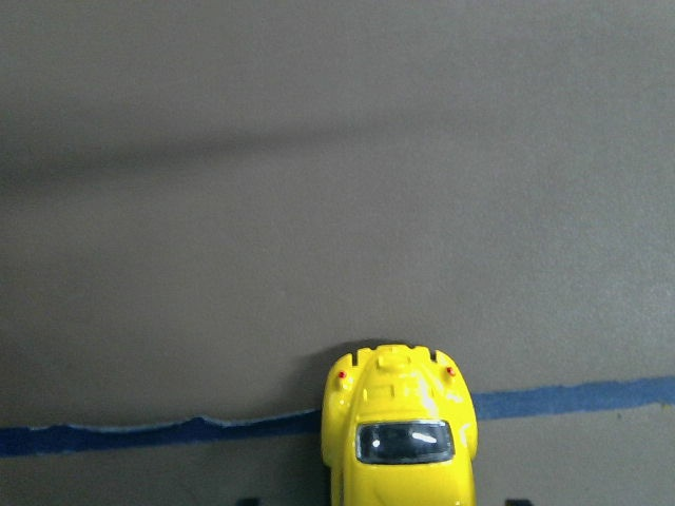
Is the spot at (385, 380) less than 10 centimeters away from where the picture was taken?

no

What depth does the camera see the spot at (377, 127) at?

16.4 centimeters

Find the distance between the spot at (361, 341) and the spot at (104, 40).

13.3 centimeters

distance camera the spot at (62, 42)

16.4 centimeters

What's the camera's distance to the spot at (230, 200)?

16.5 centimeters

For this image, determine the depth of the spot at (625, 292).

16.4 centimeters

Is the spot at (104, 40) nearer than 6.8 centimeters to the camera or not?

no

